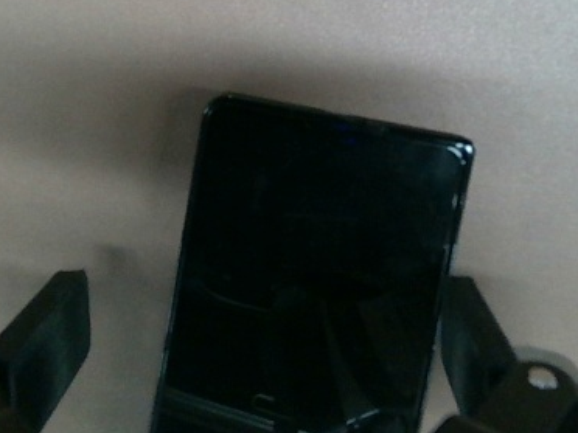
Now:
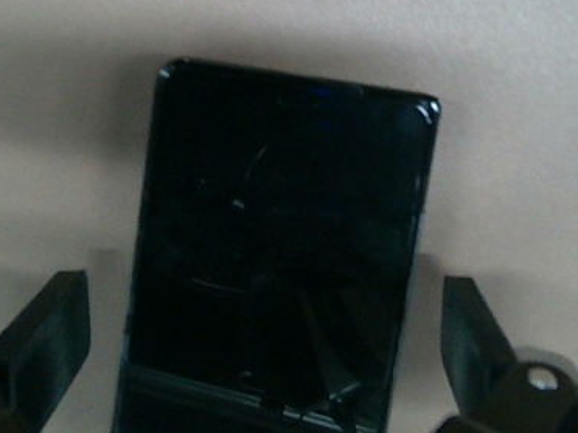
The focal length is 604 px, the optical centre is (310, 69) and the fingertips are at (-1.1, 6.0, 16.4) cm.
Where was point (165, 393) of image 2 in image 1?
[197, 415]
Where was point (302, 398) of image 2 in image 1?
[318, 422]
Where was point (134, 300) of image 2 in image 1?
[174, 318]
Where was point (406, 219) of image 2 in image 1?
[438, 256]
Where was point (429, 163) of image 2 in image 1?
[462, 203]
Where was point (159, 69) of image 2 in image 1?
[205, 105]
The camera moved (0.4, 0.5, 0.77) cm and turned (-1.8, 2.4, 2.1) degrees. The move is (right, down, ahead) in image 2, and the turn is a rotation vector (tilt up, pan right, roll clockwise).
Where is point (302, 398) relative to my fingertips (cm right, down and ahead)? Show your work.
In image 1: (318, 422)
Lens distortion: too large to triangulate
Depth by eye ≈ 15.5 cm
Right of the camera = (x − centre x) × depth ÷ focal length = (302 − 310) × 15.5 ÷ 604 = -0.2 cm
Down from the camera = (y − centre y) × depth ÷ focal length = (398 − 69) × 15.5 ÷ 604 = 8.4 cm
Offset = (right, down, depth) − fingertips = (-0.2, 8.4, 15.5) − (-1.1, 6.0, 16.4) = (0.9, 2.4, -0.9) cm
Between the fingers? no
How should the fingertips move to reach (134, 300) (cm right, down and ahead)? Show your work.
In image 1: (174, 318)
Lens distortion: small
Without the rotation = (174, 318) rotated by (1.8, -2.4, -2.1) degrees = (158, 304)
Disparity in x = 158 − 134 = 24 px
Pixels from centre = 158 − 310 = -152 px
Depth = (focal length × move right − pixels from centre × move ahead) ÷ disparity = (604 × 0.4 − (-152) × 0.77) ÷ 24 = (241.6 − (-117.04)) ÷ 24 = 358.64 ÷ 24 = 14.9 cm
Right of the camera = (x − centre x) × depth ÷ focal length = (134 − 310) × 14.9 ÷ 604 = -4.3 cm
Down from the camera = (y − centre y) × depth ÷ focal length = (300 − 69) × 14.9 ÷ 604 = 5.7 cm
Offset = (right, down, depth) − fingertips = (-4.3, 5.7, 14.9) − (-1.1, 6.0, 16.4) = (-3.2, -0.3, -1.5) cm
Between the fingers? maybe
